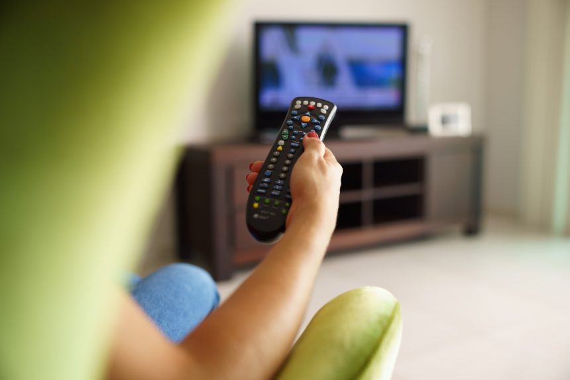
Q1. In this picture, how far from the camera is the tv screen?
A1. Approximately 16.3 ft

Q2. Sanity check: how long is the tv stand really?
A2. Approximately 5.6 ft

